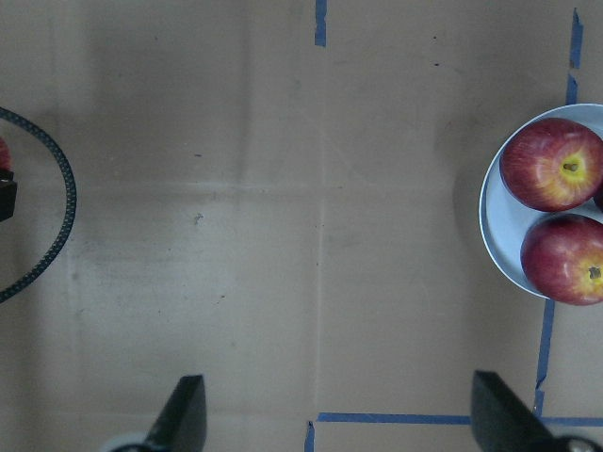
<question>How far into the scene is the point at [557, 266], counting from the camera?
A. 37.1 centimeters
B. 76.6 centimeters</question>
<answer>A. 37.1 centimeters</answer>
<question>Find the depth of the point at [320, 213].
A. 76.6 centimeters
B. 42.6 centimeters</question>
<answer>B. 42.6 centimeters</answer>
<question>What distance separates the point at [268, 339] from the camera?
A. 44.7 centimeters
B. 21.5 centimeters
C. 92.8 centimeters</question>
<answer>A. 44.7 centimeters</answer>
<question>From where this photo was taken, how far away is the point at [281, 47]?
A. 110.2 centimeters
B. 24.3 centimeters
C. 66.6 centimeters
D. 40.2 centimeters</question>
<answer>D. 40.2 centimeters</answer>
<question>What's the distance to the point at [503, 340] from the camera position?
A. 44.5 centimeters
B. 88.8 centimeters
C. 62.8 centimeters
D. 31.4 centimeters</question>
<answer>A. 44.5 centimeters</answer>
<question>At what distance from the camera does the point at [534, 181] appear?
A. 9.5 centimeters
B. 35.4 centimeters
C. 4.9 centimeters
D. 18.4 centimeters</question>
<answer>B. 35.4 centimeters</answer>
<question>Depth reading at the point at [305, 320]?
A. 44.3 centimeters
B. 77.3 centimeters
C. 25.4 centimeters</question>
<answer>A. 44.3 centimeters</answer>
